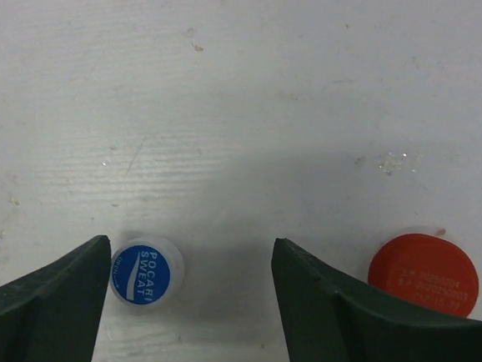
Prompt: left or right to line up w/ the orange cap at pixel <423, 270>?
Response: Right.

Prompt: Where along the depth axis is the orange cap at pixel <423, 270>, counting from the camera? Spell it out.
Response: Fourteen centimetres.

